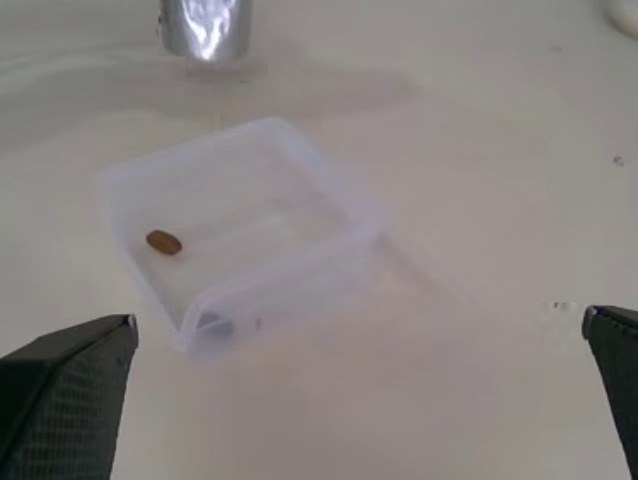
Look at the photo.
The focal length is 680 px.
Let me know the depth of the spot at pixel (357, 286). Answer in centimeters.

32.4 cm

What is the depth value of the spot at pixel (411, 94), in centimeters?

46.2 cm

Tell me the distance between the camera and the spot at pixel (171, 41). Answer in centimeters.

39.3 cm

Which is at less depth: the spot at pixel (265, 224) or the spot at pixel (256, 117)?

The spot at pixel (265, 224)

I'd like the distance from the camera to the spot at pixel (217, 216). Answer in centimeters.

35.8 cm

